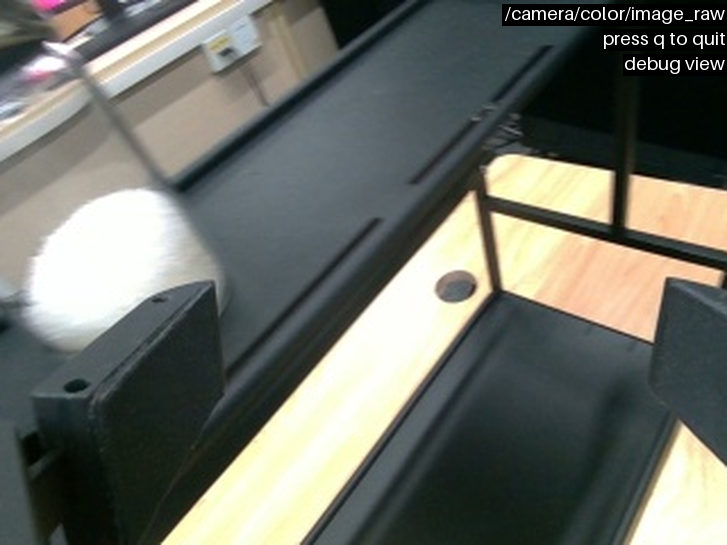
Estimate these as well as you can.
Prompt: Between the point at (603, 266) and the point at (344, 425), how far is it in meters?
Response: 0.289

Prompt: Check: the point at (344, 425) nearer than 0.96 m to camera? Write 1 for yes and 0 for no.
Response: 1

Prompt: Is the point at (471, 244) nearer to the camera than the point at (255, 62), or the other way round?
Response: point at (471, 244)

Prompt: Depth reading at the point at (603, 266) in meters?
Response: 0.468

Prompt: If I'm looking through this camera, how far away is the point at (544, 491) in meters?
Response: 0.347

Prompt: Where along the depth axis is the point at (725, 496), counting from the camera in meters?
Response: 0.315

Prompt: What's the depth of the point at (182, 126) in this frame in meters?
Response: 1.489

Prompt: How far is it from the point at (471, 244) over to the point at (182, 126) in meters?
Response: 1.206

